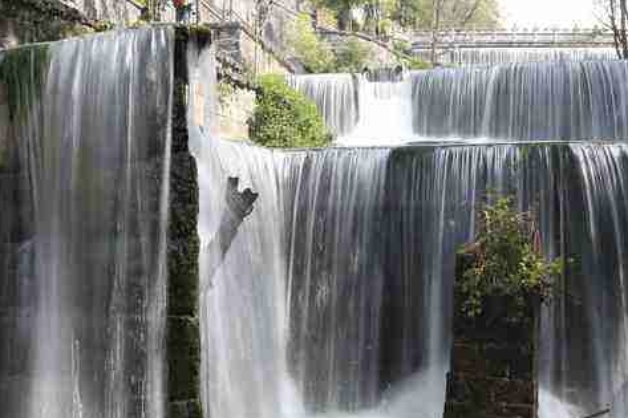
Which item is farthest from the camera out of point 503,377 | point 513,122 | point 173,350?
point 513,122

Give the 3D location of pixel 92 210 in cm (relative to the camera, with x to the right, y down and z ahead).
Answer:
(-155, 1, 473)

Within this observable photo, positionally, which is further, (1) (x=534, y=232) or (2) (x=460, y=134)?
(2) (x=460, y=134)

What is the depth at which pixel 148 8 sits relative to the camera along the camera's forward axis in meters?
17.6

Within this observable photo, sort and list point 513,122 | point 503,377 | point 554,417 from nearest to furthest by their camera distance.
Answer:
point 503,377, point 554,417, point 513,122

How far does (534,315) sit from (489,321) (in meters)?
0.38

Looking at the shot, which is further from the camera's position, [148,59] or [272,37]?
[272,37]

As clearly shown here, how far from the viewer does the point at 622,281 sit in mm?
9264

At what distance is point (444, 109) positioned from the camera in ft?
59.3

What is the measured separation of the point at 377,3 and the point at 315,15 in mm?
5049

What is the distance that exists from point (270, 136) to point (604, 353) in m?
10.1

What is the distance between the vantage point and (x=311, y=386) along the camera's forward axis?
9397 mm

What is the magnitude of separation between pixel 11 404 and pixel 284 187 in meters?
5.96

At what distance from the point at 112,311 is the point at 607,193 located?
7.23 m

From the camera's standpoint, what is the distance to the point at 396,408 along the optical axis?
29.6 feet

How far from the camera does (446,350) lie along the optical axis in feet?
29.4

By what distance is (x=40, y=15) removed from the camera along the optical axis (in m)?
9.97

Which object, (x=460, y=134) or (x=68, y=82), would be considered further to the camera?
(x=460, y=134)

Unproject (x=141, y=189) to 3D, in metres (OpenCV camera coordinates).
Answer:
(-1.17, -0.13, 4.60)

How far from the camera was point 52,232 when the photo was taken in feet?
15.9

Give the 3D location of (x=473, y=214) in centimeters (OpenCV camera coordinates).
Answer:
(212, 8, 937)

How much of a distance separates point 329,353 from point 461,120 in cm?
996

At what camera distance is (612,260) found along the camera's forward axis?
30.4 feet
